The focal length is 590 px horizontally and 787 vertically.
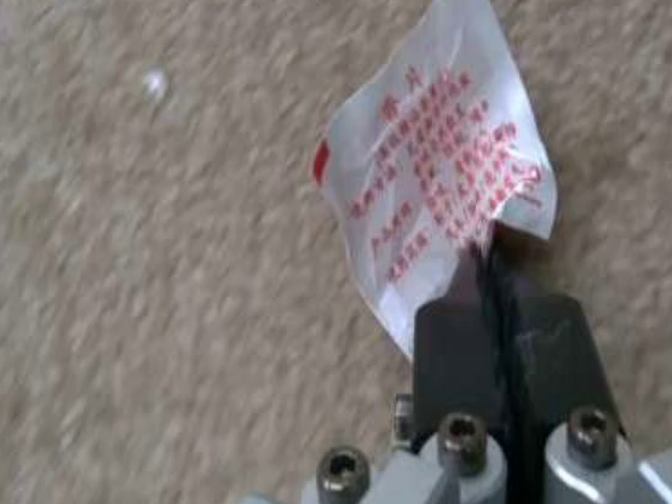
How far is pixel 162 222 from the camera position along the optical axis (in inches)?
5.47

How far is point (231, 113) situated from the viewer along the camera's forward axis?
138mm

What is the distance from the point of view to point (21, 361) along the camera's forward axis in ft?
0.472

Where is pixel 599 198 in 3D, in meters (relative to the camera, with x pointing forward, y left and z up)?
(0.111, -0.053, 0.008)

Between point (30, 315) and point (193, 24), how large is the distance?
0.062m

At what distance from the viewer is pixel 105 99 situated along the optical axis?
5.86 inches

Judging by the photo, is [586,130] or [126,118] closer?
[586,130]

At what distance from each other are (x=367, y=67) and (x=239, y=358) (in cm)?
5.4

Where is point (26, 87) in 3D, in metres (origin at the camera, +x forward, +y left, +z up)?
(0.156, 0.073, 0.029)

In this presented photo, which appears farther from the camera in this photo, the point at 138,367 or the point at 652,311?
the point at 138,367

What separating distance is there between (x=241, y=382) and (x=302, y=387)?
1.3cm

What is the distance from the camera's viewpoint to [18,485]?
0.455ft

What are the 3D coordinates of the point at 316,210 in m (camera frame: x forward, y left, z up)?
(0.129, 0.004, 0.007)

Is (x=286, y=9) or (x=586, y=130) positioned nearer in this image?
(x=586, y=130)

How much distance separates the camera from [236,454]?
0.125 m

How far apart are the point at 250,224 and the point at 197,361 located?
0.080ft

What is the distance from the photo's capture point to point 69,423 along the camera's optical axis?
138 mm

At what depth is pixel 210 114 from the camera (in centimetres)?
14.0

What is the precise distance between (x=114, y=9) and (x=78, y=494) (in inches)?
3.33

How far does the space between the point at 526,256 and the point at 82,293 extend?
98 millimetres

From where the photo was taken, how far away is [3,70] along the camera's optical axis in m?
0.159
